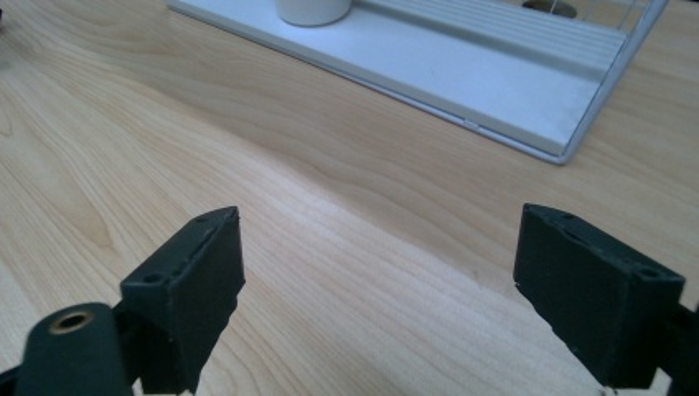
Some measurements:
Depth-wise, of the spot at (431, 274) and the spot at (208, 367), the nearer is the spot at (208, 367).
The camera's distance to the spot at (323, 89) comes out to 0.265 meters.
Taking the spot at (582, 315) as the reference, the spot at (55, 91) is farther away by 0.205 meters.
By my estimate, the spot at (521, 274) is 0.094 meters from the camera.
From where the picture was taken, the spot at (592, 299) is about 0.071 meters away.
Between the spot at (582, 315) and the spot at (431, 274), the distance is 0.097 meters.
